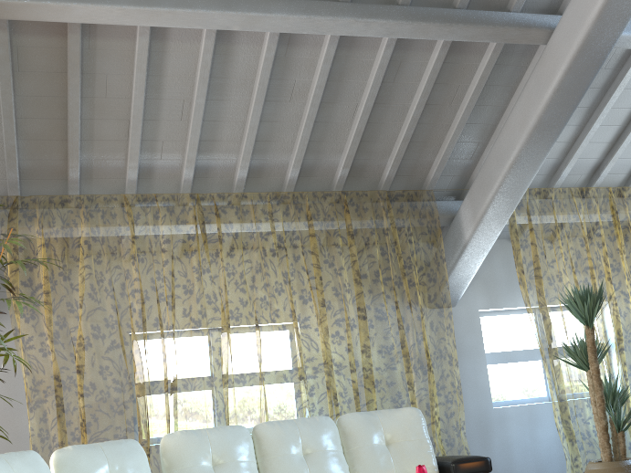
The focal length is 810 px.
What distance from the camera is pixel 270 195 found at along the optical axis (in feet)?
40.5

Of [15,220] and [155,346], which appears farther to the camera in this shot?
[15,220]

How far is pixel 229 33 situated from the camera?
5380 millimetres

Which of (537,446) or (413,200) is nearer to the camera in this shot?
(537,446)

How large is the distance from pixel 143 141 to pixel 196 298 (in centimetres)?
616

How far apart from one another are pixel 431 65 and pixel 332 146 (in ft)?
3.41

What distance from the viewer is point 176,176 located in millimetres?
6339

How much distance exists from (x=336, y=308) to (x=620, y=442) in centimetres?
663

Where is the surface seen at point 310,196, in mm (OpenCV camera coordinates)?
(-85, -610, 12415)

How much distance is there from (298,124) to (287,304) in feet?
20.2

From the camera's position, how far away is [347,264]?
489 inches

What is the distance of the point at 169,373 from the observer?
11.5 meters

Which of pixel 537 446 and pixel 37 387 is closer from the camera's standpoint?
pixel 537 446

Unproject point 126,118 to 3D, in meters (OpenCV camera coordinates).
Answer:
(-1.35, -0.84, 5.76)

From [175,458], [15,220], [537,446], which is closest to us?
[175,458]

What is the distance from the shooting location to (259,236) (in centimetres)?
1123

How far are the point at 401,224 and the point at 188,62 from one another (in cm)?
731

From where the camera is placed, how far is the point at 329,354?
15691mm

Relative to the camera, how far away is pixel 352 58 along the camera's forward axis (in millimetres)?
5794

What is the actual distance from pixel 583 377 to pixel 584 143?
21.8 ft

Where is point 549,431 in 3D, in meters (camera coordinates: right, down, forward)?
(2.22, 1.85, 7.75)

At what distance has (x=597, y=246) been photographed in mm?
13070

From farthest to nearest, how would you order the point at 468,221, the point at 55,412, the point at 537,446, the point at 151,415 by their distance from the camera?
1. the point at 55,412
2. the point at 151,415
3. the point at 537,446
4. the point at 468,221
